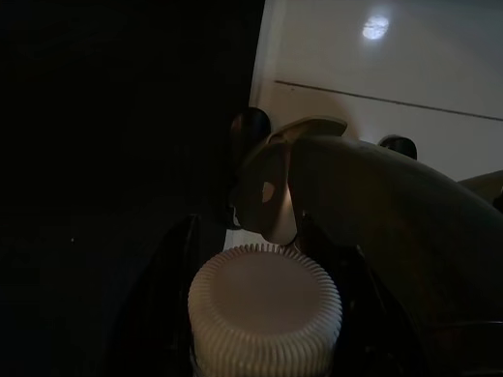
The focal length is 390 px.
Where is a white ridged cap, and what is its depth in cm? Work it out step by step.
Position in the image: (265, 305)
Opposite edges: (192, 325), (340, 325)
Apparent span = 340 - 192 = 148 px
Actual span ≈ 2.6 cm
Distance = focal length × actual span / apparent span = 390 × 2.6 / 148 = 6.9 cm
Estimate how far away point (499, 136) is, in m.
0.642
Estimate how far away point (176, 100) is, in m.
0.593
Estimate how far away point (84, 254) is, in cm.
64.1
